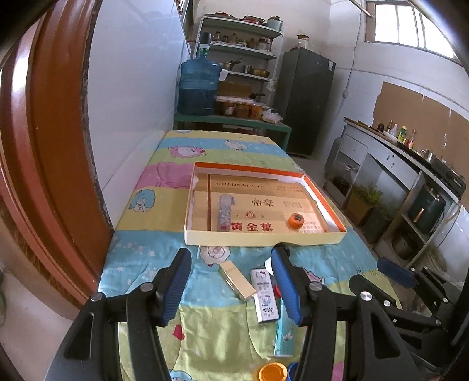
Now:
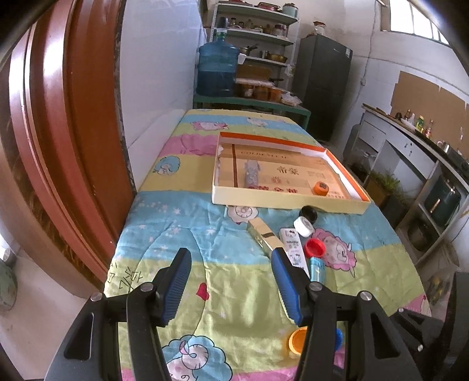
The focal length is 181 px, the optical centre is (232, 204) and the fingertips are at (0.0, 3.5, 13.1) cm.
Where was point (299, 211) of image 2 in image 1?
[272, 248]
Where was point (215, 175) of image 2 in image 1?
[189, 212]
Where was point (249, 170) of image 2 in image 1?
[222, 207]
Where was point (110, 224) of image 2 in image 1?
[90, 265]
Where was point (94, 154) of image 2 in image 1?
[68, 204]
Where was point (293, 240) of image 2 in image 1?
[264, 281]
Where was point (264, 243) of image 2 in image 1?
[234, 286]
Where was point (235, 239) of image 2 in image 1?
[207, 281]
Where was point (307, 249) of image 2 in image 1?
[277, 289]
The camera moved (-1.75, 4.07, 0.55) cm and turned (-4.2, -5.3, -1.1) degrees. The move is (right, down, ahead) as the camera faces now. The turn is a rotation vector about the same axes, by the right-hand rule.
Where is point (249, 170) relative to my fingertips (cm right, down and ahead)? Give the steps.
Match in image 1: (222, 207)
Lens distortion: small
With the camera's turn undone = (222, 207) rotated by (4.2, 5.3, 1.1) degrees = (239, 194)
Disparity in y = 194 - 170 = 24 px
Pixels from centre = 194 - 204 = -10 px
Depth = (focal length * move down - pixels from centre * move ahead) / disparity = (181 * 4.07 - (-10) * 0.55) / 24 = (736.67 - (-5.5)) / 24 = 742.17 / 24 = 30.9 cm
Right of the camera: about 2.9 cm
Down from the camera: about -6.0 cm
Offset = (right, down, depth) - fingertips = (2.9, -6.0, 30.9) - (0.0, 3.5, 13.1) = (2.9, -9.5, 17.8) cm
Would the fingertips close on that exact spot? no
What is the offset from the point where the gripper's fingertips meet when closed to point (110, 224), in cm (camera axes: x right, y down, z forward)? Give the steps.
Match in image 1: (90, 265)
Lens distortion: too large to triangulate
Estimated depth: about 19.5 cm
Right of the camera: about -15.8 cm
Down from the camera: about 2.5 cm
Offset = (right, down, depth) - fingertips = (-15.8, 2.5, 19.5) - (0.0, 3.5, 13.1) = (-15.8, -1.0, 6.4) cm
Would the fingertips close on that exact spot? no
